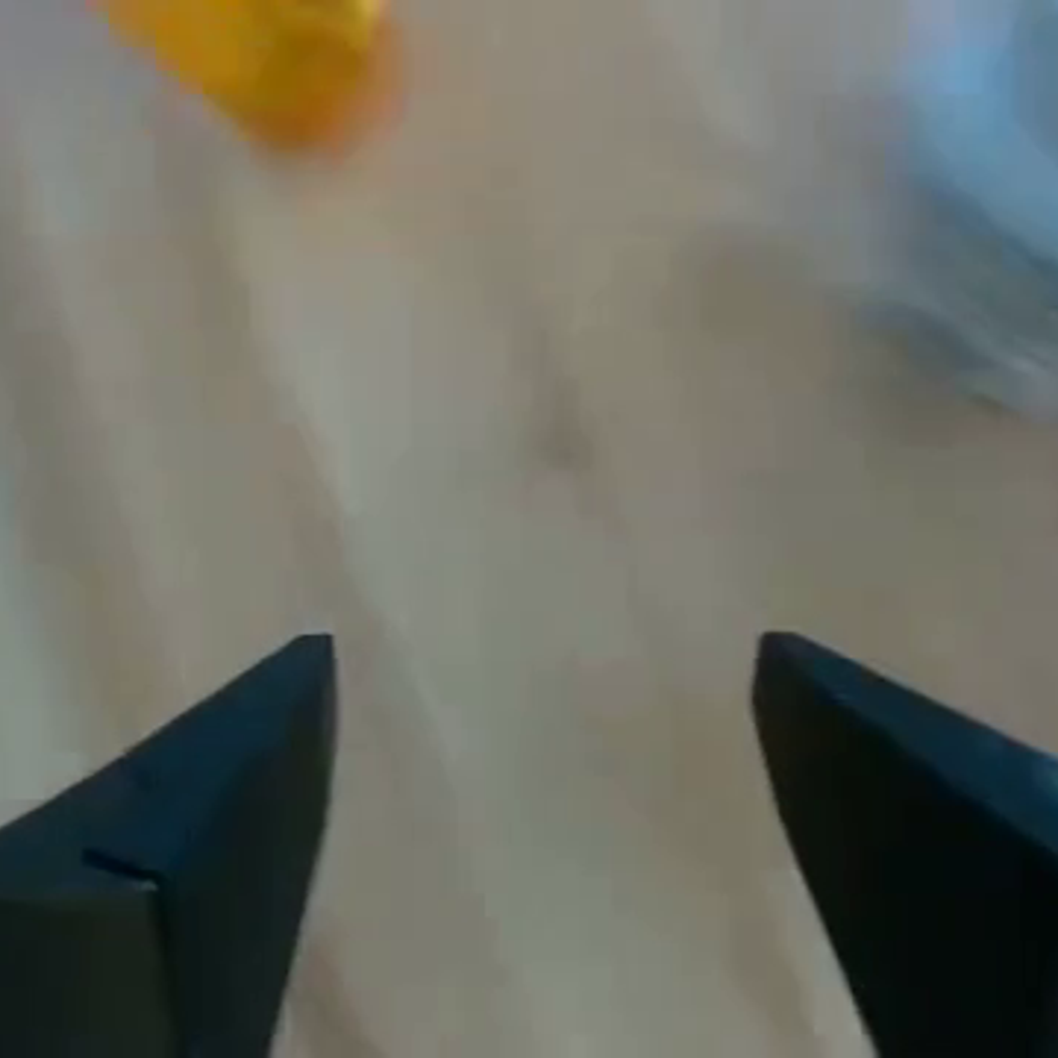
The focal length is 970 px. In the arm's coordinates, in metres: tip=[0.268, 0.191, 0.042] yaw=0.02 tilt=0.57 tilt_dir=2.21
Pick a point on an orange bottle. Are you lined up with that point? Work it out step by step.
Orange bottle: at (286, 60)
Spot straight below the gripper: (664, 676)
Offset right in the picture ≈ -0.061 m
Offset up in the picture ≈ 0.107 m
Picture right, in the arm's axes = (cos(yaw), sin(yaw)) = (cos(0.02), sin(0.02)) = (1.000, 0.020)
Picture up, in the arm's axes = (-sin(yaw), cos(yaw)) = (-0.020, 1.000)
Move = offset right * picture right + offset up * picture up = -0.061 * (1.000, 0.020) + 0.107 * (-0.020, 1.000) = (-0.063, 0.106) m
Target = tip + move = (0.268, 0.191) + (-0.063, 0.106) = (0.205, 0.297) m
Distance to move = sqrt((-0.063)^2 + 0.106^2) = 0.123 m
Lined up (within 0.02 m)? 0.123 >= 0.02, so no
